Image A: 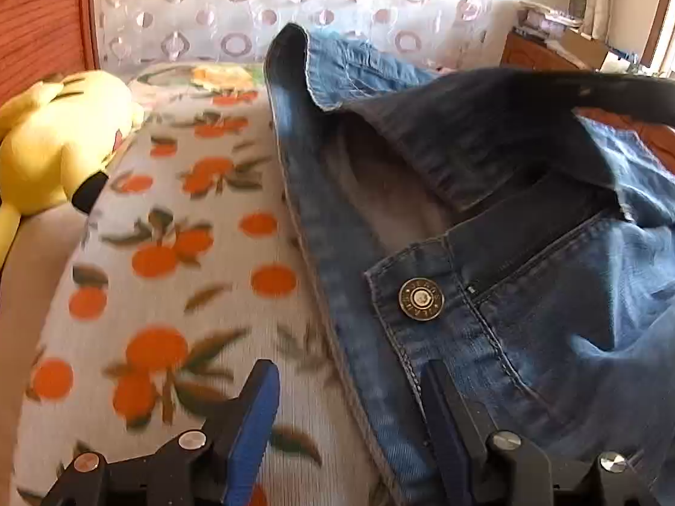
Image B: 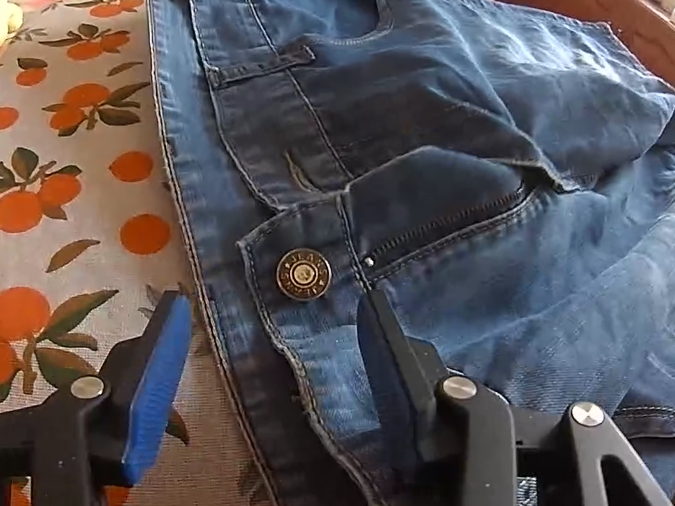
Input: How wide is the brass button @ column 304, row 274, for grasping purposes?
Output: 1.9 cm.
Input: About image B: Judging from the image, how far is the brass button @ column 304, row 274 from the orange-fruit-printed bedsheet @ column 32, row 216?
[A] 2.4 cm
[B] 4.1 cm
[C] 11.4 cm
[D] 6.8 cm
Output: [C] 11.4 cm
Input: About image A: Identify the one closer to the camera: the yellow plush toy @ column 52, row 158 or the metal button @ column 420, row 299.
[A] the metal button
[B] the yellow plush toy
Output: [A] the metal button
